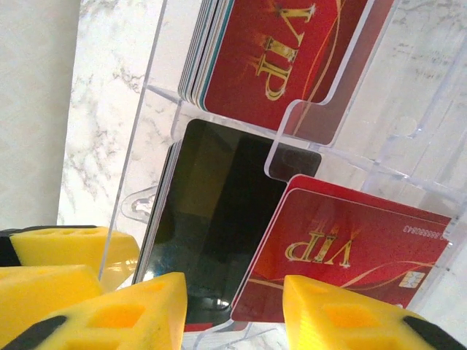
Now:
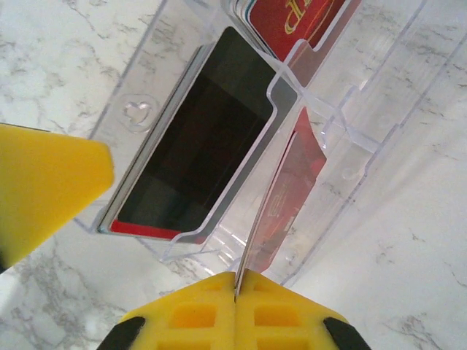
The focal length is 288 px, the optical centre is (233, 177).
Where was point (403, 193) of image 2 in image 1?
out of view
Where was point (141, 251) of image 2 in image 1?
hidden
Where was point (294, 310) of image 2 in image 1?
on the gripper
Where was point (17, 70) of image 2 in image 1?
[110, 152]
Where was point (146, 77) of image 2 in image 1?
hidden
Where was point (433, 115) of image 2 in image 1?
out of view
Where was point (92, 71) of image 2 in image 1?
[155, 142]
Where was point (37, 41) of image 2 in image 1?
[118, 126]
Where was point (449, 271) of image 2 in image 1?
out of view
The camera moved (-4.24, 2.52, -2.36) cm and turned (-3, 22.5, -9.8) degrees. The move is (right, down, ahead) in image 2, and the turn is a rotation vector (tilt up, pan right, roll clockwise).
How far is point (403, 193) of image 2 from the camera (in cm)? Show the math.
In image 1: out of view, so can't triangulate
Depth by eye ≈ 16.3 cm
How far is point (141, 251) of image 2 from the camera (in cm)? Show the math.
In image 1: hidden, so can't triangulate
Depth by eye ≈ 22.1 cm
